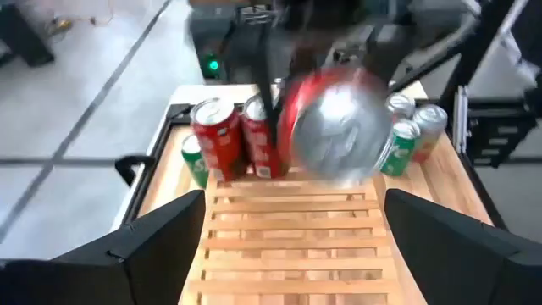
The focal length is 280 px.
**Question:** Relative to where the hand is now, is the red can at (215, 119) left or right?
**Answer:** left

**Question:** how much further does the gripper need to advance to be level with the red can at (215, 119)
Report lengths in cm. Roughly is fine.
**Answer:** 24 centimeters

